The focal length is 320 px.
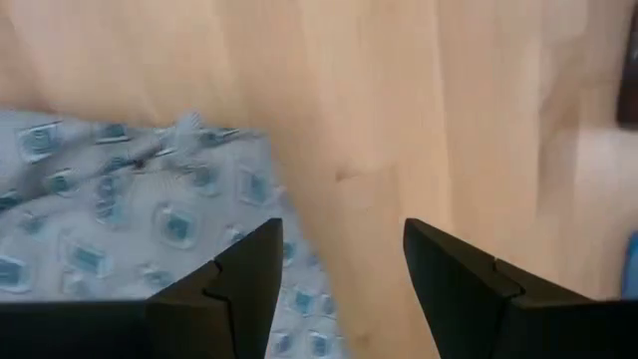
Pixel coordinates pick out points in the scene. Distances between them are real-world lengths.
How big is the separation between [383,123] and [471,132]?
76 millimetres

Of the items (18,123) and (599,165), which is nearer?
(18,123)

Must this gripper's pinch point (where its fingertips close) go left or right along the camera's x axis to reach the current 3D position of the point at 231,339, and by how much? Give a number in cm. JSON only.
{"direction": "left", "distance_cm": 2.6}

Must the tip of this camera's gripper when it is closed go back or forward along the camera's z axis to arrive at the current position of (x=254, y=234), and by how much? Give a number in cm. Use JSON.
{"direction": "back", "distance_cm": 2.0}

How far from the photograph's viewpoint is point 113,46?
157 millimetres

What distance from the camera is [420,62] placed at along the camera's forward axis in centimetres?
21.6

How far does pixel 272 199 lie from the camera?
0.195 meters

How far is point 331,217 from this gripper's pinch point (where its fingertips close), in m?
0.107

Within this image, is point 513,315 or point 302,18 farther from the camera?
point 302,18

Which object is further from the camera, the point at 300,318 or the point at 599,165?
the point at 599,165

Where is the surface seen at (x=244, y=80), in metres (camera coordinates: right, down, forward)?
(-0.041, -0.055, 0.180)

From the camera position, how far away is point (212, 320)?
0.165 feet

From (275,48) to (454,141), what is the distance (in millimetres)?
144

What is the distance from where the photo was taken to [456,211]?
0.252m

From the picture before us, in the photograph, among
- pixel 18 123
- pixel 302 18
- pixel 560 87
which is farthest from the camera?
pixel 560 87

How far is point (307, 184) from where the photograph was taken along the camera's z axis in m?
0.205

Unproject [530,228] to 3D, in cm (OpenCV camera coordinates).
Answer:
(19.0, 4.5, 28.7)

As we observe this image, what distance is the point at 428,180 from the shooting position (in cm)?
23.7

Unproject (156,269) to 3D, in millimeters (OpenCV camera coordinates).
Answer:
(-87, 49, 173)

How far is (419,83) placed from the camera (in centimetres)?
21.9

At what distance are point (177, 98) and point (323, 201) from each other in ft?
0.344

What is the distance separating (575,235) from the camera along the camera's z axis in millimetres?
312

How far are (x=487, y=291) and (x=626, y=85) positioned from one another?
0.353m

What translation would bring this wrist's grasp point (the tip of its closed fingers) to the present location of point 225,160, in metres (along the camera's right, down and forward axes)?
(-0.061, -0.028, 0.067)

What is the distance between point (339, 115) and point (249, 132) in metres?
0.057

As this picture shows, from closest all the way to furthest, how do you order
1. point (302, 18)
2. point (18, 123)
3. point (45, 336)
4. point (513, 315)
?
1. point (45, 336)
2. point (513, 315)
3. point (18, 123)
4. point (302, 18)

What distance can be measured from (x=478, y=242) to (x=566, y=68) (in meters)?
0.161
